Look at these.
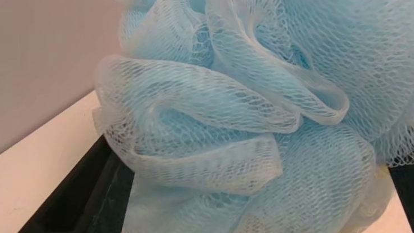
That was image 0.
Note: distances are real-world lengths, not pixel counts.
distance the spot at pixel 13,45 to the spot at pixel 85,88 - 0.084 m.
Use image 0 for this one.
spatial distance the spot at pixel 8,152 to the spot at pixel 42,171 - 0.039 m.
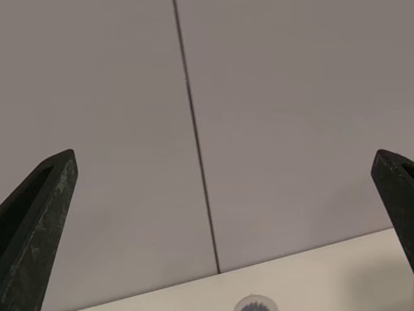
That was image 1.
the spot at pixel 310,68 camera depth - 0.484 m.
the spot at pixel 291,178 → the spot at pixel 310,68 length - 0.150 m.
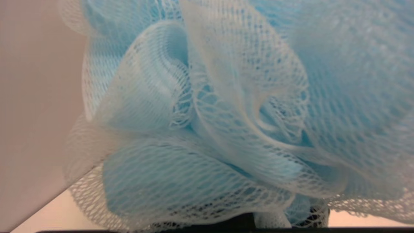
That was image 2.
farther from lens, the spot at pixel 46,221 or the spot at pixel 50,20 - The spot at pixel 46,221.
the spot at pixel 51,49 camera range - 0.197 m.
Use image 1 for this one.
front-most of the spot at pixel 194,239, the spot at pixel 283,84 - The spot at pixel 283,84.
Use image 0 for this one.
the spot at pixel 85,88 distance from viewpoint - 0.340 m.
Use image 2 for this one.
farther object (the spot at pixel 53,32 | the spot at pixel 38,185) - The spot at pixel 38,185.
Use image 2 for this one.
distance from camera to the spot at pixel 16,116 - 0.211 m.
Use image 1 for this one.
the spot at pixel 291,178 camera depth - 0.553 m.
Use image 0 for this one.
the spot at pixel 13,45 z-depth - 0.264 m.
